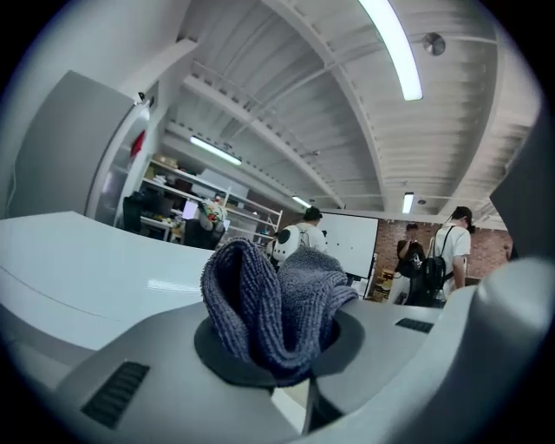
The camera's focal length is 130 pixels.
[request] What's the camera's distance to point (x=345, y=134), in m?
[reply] 1.774 metres.
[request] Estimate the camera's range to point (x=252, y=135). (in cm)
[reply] 243.0 centimetres.
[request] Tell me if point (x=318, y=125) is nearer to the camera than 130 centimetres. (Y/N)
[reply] N.
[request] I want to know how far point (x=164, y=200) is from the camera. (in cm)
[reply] 216.7 centimetres.
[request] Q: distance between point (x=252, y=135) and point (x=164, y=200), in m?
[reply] 2.258 metres.
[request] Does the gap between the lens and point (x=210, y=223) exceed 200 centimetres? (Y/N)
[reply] N.
